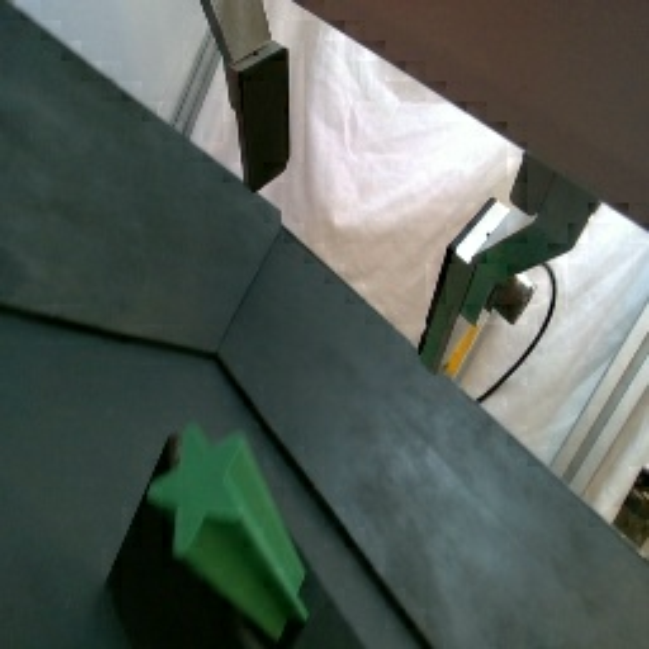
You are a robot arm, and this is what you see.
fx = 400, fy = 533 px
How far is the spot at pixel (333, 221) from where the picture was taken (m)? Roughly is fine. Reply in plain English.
Seen from the camera, the spot at pixel (333, 221) lies at a depth of 0.69 meters.
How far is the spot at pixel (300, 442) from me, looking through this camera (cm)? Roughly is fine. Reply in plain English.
Along the camera's viewing axis, the spot at pixel (300, 442) is 44 centimeters out.
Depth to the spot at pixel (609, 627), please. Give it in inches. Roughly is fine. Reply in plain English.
Relative to the camera, the spot at pixel (609, 627) sits at a depth of 14 inches.
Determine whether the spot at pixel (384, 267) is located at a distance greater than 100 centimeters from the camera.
no
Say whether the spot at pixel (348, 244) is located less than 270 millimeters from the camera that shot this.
no
